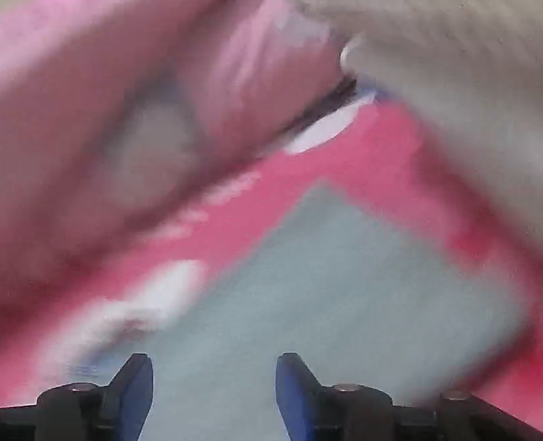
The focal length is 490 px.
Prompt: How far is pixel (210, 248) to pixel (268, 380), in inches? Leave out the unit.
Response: 8.2

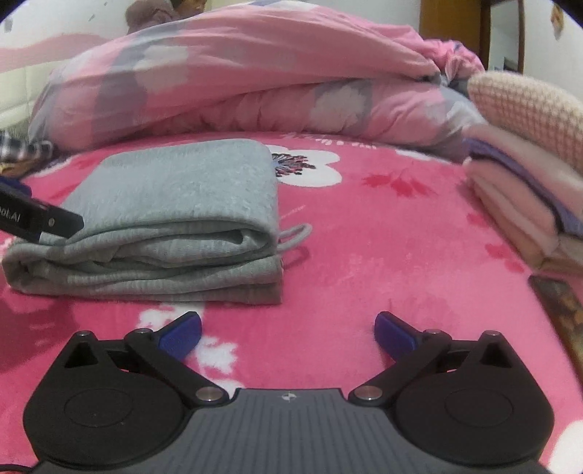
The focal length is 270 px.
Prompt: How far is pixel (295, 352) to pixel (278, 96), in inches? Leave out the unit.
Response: 22.2

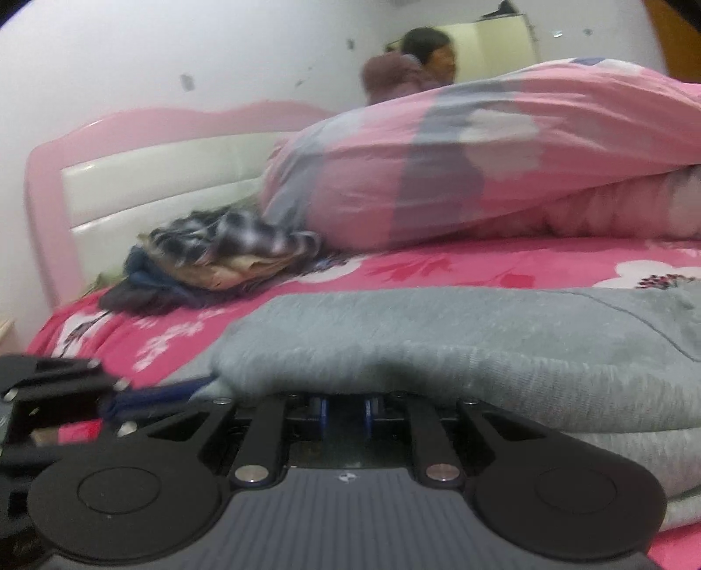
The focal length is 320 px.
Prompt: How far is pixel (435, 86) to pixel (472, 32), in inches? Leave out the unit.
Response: 53.2

